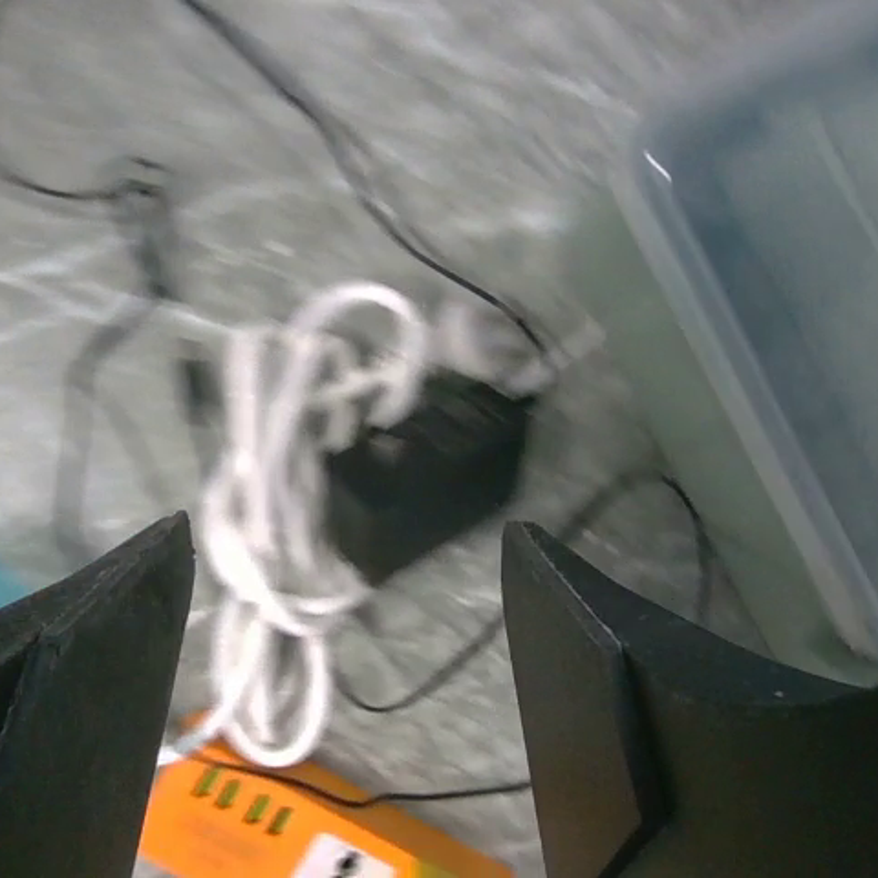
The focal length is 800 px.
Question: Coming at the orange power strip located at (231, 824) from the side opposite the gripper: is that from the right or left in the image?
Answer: left

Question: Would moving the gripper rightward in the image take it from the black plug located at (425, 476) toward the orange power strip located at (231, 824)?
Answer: no

